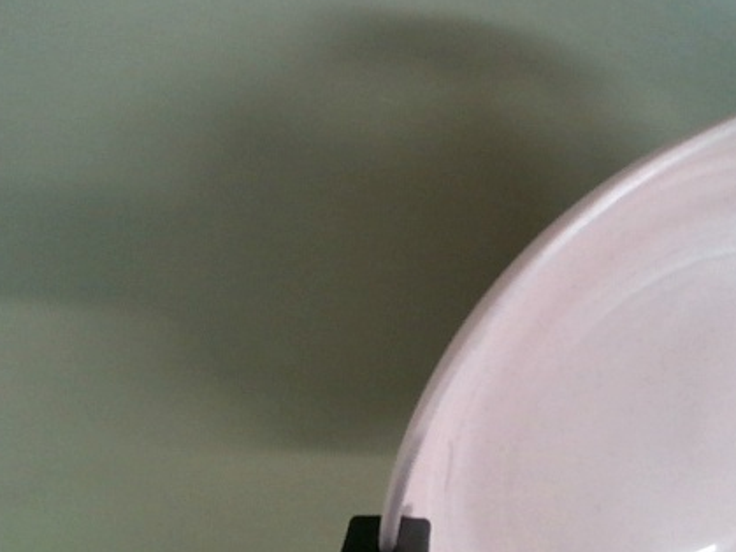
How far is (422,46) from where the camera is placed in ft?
0.812

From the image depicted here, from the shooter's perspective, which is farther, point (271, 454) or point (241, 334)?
point (271, 454)

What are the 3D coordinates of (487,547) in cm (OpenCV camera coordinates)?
(3.1, 7.0, 16.9)

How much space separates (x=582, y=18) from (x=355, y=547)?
0.199 meters

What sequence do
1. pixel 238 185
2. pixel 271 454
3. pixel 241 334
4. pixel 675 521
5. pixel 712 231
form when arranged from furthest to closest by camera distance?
pixel 271 454 → pixel 241 334 → pixel 238 185 → pixel 675 521 → pixel 712 231

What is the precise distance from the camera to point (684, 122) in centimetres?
26.4

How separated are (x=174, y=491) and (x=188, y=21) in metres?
0.219

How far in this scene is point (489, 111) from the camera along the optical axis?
0.259m

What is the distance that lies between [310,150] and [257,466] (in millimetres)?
161

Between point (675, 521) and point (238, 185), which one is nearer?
point (675, 521)

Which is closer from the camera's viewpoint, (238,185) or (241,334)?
(238,185)

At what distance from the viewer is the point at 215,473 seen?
33.6cm

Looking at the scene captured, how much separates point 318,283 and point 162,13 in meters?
0.114

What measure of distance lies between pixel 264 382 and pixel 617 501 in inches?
7.00

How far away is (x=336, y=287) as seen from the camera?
0.291 m

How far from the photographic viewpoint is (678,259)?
5.98 inches

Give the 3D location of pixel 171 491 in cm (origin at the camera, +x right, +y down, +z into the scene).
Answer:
(-9.7, 10.7, 33.9)

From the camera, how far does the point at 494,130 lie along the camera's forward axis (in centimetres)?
26.2

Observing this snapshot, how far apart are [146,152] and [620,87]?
0.179 metres

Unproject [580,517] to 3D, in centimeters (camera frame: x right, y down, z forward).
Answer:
(5.7, 6.5, 17.5)

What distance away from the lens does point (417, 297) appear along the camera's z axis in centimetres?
29.4

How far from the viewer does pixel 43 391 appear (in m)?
0.308

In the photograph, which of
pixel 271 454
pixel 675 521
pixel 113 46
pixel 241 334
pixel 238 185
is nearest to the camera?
pixel 675 521
